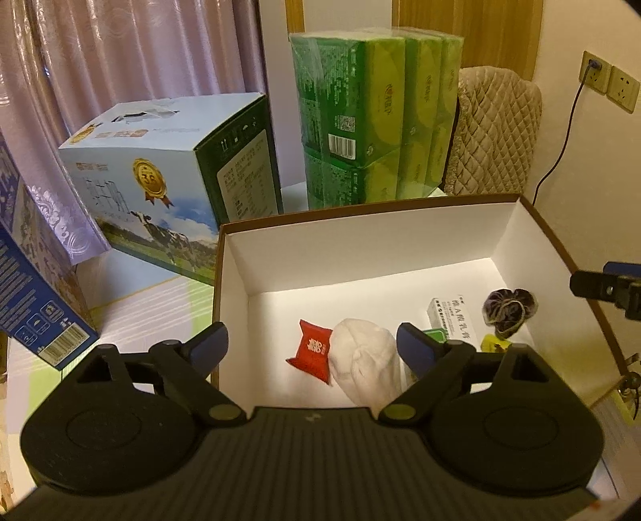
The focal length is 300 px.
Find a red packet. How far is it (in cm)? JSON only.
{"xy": [312, 353], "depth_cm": 27.8}
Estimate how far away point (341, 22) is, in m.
0.473
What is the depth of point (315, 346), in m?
0.283
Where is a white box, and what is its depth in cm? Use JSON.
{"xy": [377, 263], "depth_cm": 34.4}
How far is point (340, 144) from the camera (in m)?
0.291
